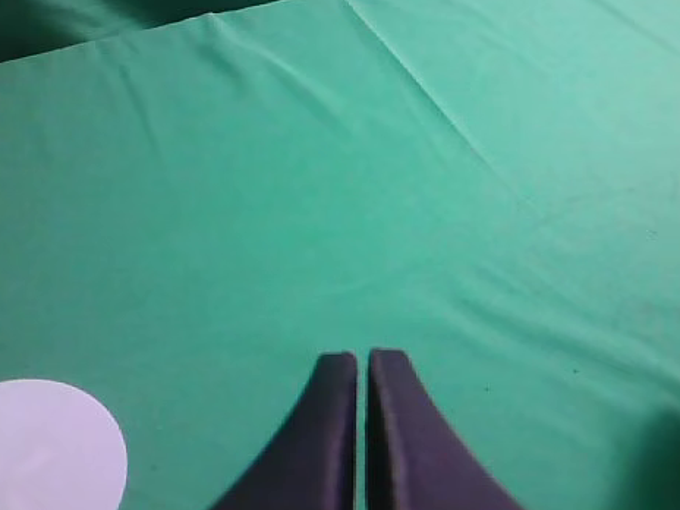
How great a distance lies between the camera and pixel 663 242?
47.8 centimetres

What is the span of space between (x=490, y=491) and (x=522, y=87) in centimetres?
56.4

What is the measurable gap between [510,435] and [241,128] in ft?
1.041

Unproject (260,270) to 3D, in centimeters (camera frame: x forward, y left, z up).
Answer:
(47.2, 5.2, -1.0)

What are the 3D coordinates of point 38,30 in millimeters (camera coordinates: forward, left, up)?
(656, 274, 205)

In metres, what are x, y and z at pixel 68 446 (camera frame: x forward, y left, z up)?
(0.388, 0.142, -0.099)

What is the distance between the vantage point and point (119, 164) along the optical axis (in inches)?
21.47

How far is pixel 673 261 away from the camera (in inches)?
18.39

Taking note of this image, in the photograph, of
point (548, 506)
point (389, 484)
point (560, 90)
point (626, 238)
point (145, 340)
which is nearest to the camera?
point (389, 484)

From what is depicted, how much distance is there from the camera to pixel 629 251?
0.474m

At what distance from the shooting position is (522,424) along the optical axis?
395 millimetres

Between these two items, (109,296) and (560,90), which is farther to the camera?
(560,90)

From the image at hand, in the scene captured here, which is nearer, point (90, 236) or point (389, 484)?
point (389, 484)

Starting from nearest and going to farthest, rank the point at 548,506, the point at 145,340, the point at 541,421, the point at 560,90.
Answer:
the point at 548,506
the point at 541,421
the point at 145,340
the point at 560,90

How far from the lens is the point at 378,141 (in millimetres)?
557

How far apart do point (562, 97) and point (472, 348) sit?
0.879 feet

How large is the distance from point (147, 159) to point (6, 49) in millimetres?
220

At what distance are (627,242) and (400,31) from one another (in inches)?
11.95

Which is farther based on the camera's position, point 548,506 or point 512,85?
point 512,85

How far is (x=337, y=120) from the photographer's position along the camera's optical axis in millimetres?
576

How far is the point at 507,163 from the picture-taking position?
21.11 inches

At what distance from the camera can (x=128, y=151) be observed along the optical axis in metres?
0.556

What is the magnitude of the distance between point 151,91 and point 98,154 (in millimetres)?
85
